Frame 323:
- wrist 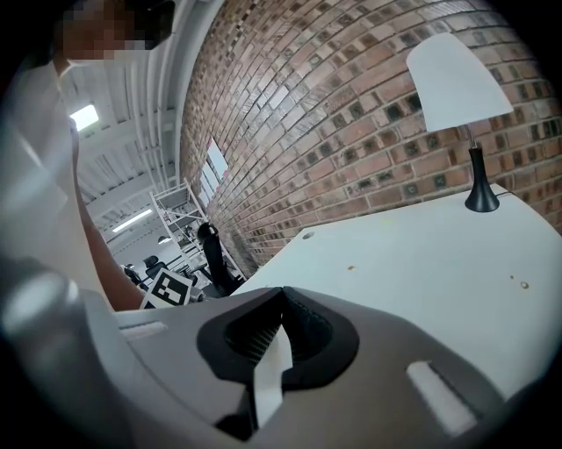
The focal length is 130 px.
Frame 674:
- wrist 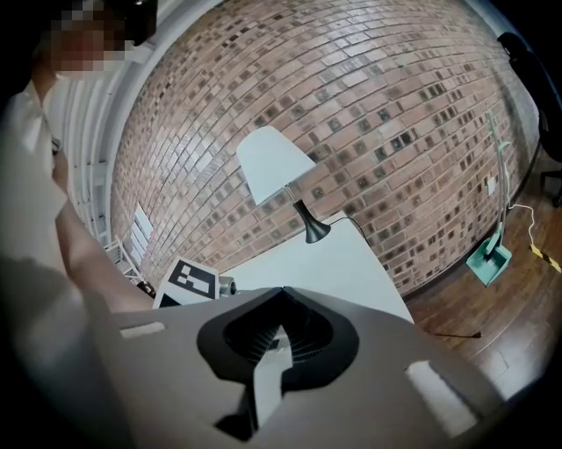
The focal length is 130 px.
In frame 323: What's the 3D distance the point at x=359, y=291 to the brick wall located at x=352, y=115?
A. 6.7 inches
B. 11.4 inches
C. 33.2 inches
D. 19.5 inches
D. 19.5 inches
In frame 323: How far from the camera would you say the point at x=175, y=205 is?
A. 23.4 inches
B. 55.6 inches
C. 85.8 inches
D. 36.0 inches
C. 85.8 inches
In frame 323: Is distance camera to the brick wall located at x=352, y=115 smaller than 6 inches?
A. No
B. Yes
A. No
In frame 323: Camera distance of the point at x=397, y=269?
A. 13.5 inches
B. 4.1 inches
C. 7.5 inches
C. 7.5 inches
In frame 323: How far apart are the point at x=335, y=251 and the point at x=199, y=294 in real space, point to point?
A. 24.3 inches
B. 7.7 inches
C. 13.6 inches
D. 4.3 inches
C. 13.6 inches
